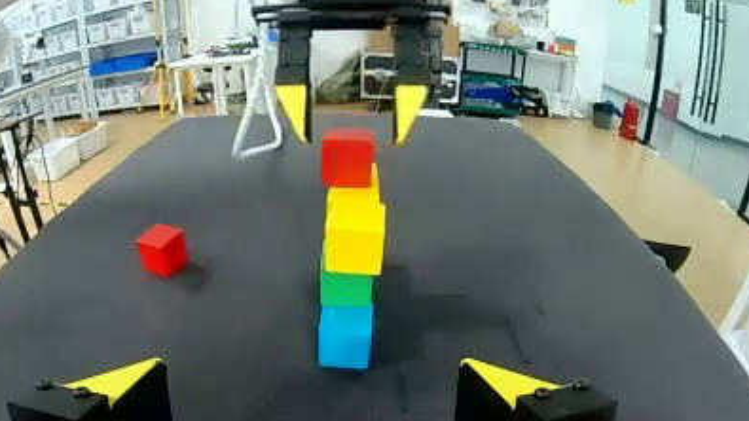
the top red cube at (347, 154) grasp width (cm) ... 3.1
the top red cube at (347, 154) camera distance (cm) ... 23.3
